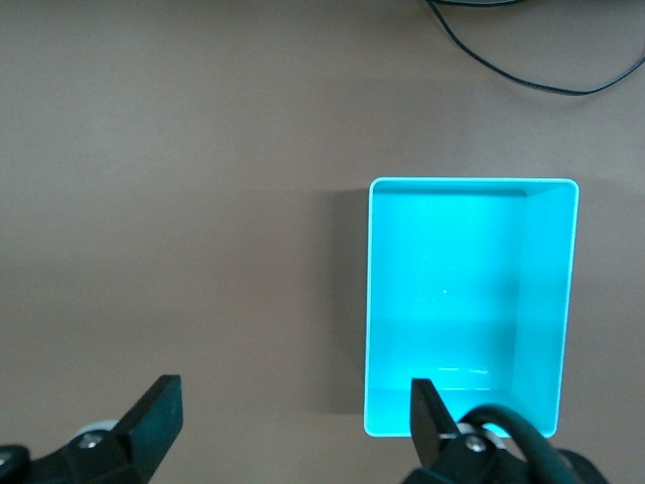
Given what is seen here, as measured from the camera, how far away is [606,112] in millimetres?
529

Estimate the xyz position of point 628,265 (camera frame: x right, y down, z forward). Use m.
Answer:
(0.436, 0.032, 0.555)

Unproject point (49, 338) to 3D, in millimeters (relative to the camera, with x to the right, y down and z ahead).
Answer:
(-412, 142, 578)

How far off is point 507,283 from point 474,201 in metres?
0.130

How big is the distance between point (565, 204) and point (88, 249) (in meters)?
0.642

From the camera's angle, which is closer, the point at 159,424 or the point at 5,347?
the point at 159,424

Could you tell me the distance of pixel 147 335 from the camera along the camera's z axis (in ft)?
1.890

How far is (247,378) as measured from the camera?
1.912 ft

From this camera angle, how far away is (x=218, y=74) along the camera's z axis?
52.9cm

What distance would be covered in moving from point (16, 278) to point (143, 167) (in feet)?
0.835

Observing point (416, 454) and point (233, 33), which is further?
point (416, 454)

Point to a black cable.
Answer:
(526, 82)

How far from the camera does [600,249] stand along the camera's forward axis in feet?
1.814

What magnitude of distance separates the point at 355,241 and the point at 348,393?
230 mm

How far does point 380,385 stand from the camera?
581 millimetres

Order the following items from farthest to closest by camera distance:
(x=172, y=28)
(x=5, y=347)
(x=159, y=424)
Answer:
(x=5, y=347) → (x=172, y=28) → (x=159, y=424)

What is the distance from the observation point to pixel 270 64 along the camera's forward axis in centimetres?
52.6

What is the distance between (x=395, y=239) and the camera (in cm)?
55.3
